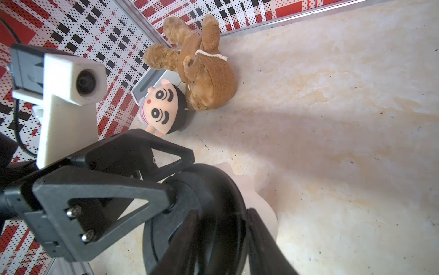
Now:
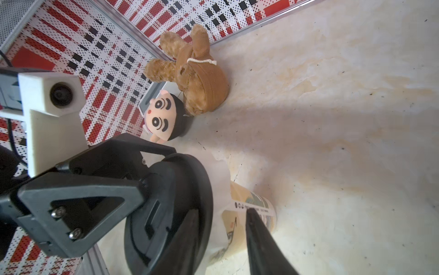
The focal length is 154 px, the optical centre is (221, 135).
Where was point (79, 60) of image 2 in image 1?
[66, 32]
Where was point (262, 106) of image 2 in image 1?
[270, 110]
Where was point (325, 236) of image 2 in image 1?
[330, 244]
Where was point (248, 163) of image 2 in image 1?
[254, 166]
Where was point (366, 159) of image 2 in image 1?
[374, 175]
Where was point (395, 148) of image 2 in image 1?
[401, 167]
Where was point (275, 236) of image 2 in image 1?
[280, 241]
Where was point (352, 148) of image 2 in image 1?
[361, 163]
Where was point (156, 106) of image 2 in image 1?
[157, 96]
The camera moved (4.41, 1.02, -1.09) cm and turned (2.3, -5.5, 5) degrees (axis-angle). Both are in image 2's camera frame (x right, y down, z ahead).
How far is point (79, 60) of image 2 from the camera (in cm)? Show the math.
Same point in image 1: (66, 32)
Lens distortion: small, but non-square pixels can throw off triangulation
Depth by eye ≈ 53.3 cm
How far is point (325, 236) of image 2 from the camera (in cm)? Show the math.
Same point in image 1: (330, 244)
Lens distortion: small, but non-square pixels can throw off triangulation
Depth by eye ≈ 19.2 cm
